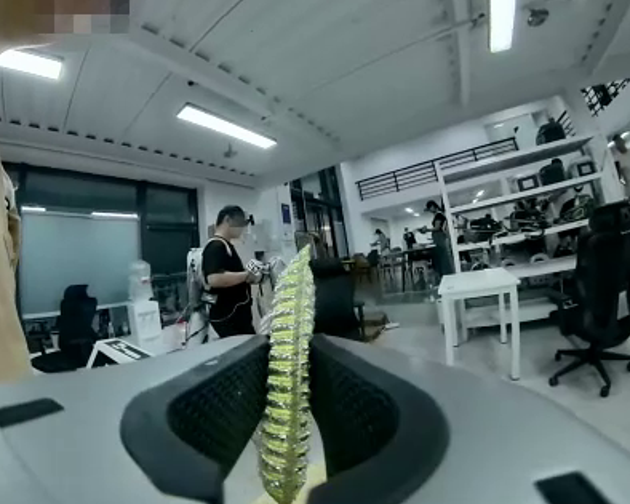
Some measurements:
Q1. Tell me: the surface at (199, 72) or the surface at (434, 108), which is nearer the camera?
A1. The surface at (199, 72) is nearer.

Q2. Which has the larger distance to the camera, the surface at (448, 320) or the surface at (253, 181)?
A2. The surface at (253, 181) is the farther one.

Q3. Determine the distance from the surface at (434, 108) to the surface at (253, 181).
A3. About 352 cm apart.

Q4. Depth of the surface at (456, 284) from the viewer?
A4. The camera is 198 cm from the surface at (456, 284).

